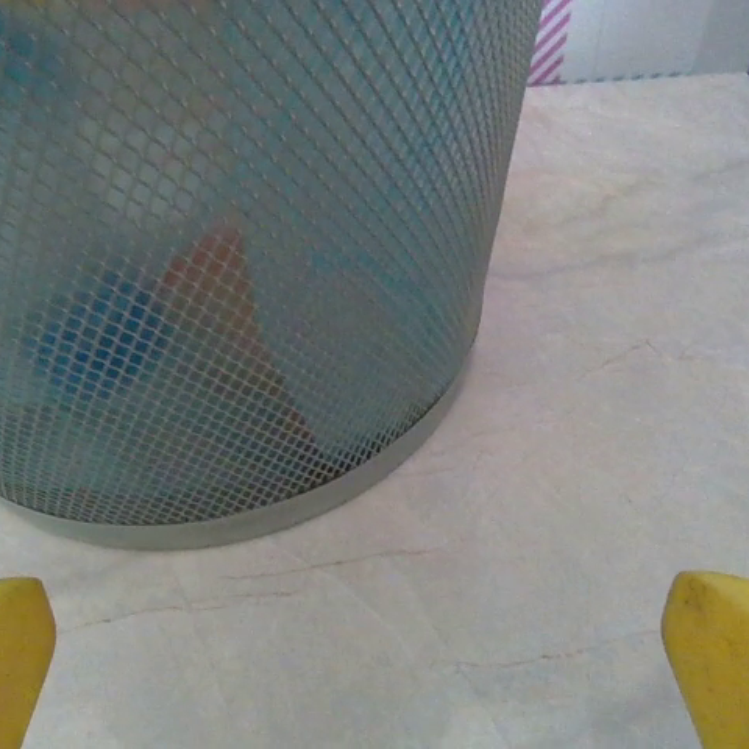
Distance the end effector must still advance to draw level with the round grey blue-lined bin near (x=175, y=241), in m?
Moving straight along its axis, the tool tip reaches the level of the round grey blue-lined bin near (x=175, y=241) after 0.035 m.

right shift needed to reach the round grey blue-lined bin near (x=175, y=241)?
no

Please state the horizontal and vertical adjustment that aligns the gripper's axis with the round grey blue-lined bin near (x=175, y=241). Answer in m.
To line the gripper up with the round grey blue-lined bin near (x=175, y=241) in its own frame, it should move 0.031 m left and 0.047 m up.

